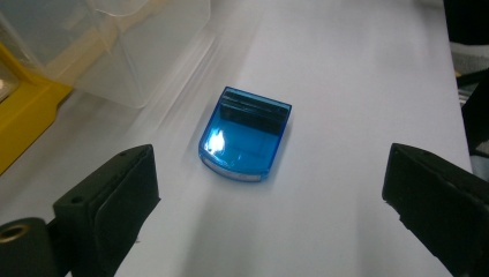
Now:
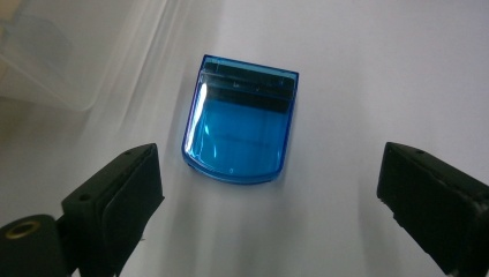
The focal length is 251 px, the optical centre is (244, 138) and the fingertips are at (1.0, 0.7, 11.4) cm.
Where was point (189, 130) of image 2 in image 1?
[206, 135]
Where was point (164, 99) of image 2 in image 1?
[191, 116]
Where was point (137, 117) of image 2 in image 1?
[170, 125]
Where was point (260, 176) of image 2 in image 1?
[254, 170]
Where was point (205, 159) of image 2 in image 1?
[215, 156]
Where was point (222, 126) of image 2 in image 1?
[230, 136]
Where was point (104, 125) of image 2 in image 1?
[145, 127]
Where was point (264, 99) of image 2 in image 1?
[264, 120]
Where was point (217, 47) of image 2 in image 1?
[236, 86]
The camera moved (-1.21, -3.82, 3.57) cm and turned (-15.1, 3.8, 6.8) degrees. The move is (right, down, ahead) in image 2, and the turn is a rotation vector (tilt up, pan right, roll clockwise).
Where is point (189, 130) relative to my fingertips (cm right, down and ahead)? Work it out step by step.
Match in image 1: (206, 135)
Lens distortion: small
Corrected for the turn = (206, 135) rotated by (15.1, -3.8, -6.8) degrees = (183, 73)
Disparity in y = 73 - 130 = -57 px
Pixels from centre = 73 - 138 = -65 px
Depth = (focal length * move down - pixels from centre * move ahead) / disparity = (251 * (-3.82) - (-65) * 3.57) / (-57) = (-958.82 - (-232.05)) / (-57) = -726.77 / (-57) = 12.8 cm
Right of the camera = (x - centre x) * depth / focal length = (189 - 244) * 12.8 / 251 = -2.8 cm
Down from the camera = (y - centre y) * depth / focal length = (130 - 138) * 12.8 / 251 = -0.4 cm
Offset = (right, down, depth) - fingertips = (-2.8, -0.4, 12.8) - (1.0, 0.7, 11.4) = (-3.8, -1.1, 1.4) cm
Between the fingers? no
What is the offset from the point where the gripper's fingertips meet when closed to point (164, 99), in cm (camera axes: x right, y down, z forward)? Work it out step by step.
Match in image 1: (191, 116)
Lens distortion: small
Corrected for the turn = (191, 116) rotated by (15.1, -3.8, -6.8) degrees = (163, 53)
Disparity in y = 53 - 99 = -46 px
Pixels from centre = 53 - 138 = -85 px
Depth = (focal length * move down - pixels from centre * move ahead) / disparity = (251 * (-3.82) - (-85) * 3.57) / (-46) = (-958.82 - (-303.45)) / (-46) = -655.37 / (-46) = 14.2 cm
Right of the camera = (x - centre x) * depth / focal length = (164 - 244) * 14.2 / 251 = -4.5 cm
Down from the camera = (y - centre y) * depth / focal length = (99 - 138) * 14.2 / 251 = -2.2 cm
Offset = (right, down, depth) - fingertips = (-4.5, -2.2, 14.2) - (1.0, 0.7, 11.4) = (-5.5, -2.9, 2.8) cm
Between the fingers? no
